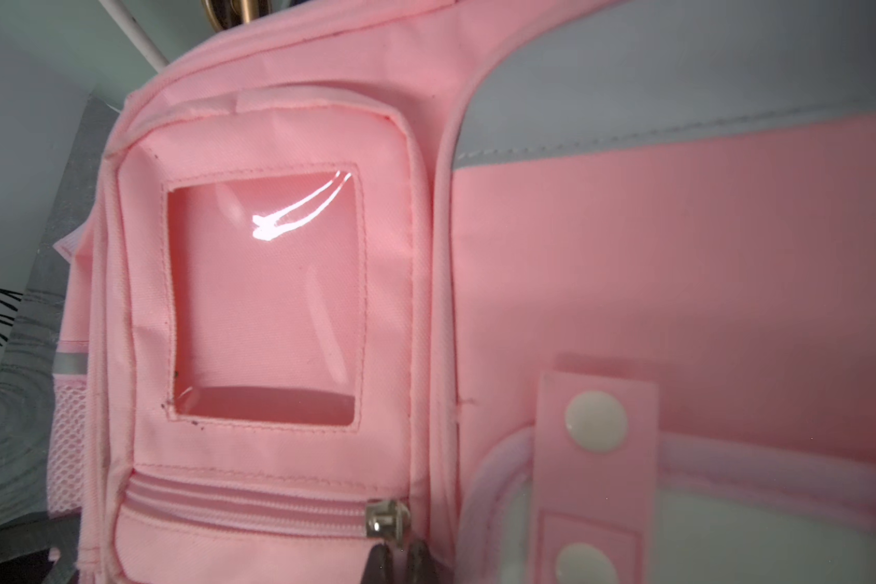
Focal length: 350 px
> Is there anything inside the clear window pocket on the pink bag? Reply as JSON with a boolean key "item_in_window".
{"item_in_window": false}
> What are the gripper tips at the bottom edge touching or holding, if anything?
The dark tips are at the metal zip pull on the pink bag's pocket and look to be gripping it.
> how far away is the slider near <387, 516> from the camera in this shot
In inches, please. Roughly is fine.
3
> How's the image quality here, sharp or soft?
a bit soft, with glare on the plastic
